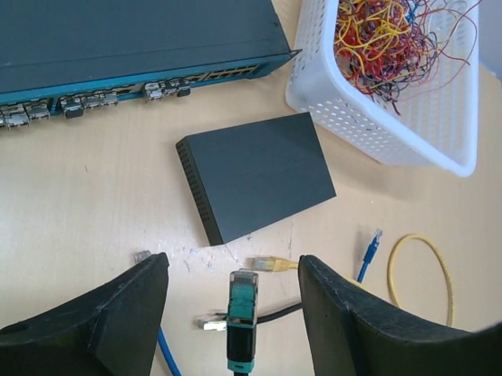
(1) In a depth map where nearer surfaces are rendered brighter, which of the switch at x=263, y=173 or the plug at x=242, y=303 would appear brighter?
1. the switch
2. the plug
Solution: 2
(2) Suppose another picture is butted against this photo's right edge. Is the basket at x=362, y=127 nearer that shared border than the opposite edge?
1. yes
2. no
Solution: 1
